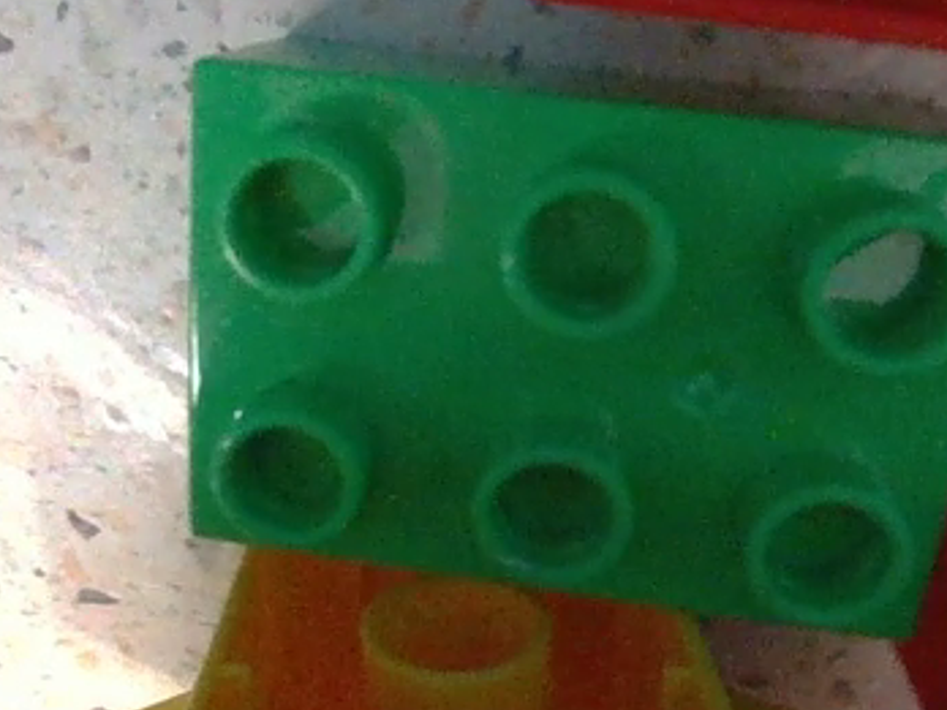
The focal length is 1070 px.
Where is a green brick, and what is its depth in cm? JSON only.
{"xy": [586, 344], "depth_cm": 6.3}
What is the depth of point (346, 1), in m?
0.077
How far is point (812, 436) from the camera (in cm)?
6.3
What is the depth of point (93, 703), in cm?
10.2
